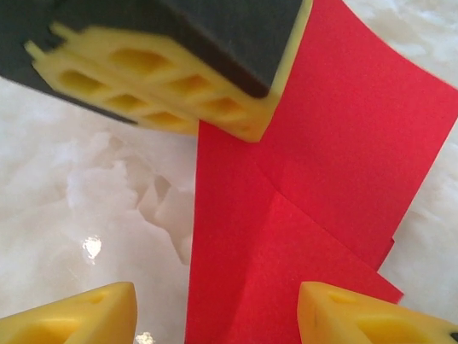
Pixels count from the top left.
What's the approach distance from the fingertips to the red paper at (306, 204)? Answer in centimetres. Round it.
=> About 6 centimetres.
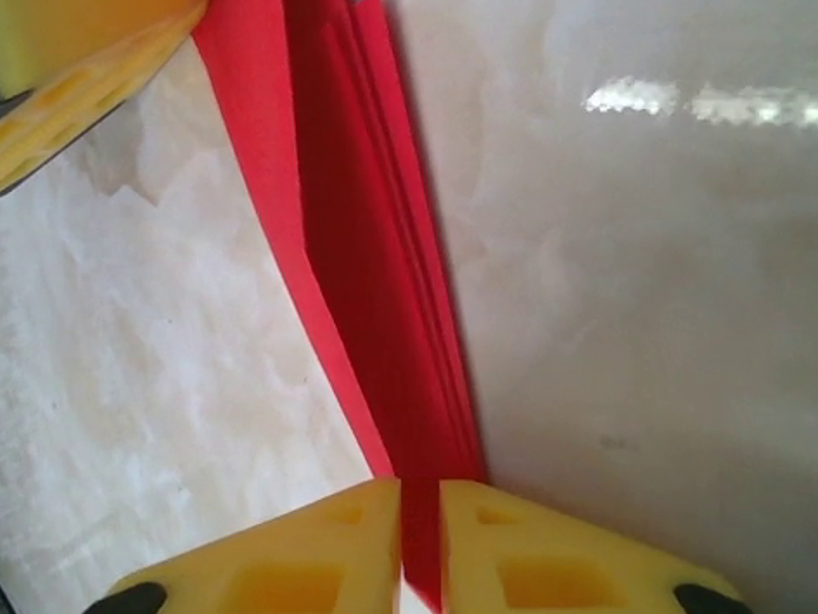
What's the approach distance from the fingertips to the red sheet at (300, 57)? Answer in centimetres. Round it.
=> About 3 centimetres.
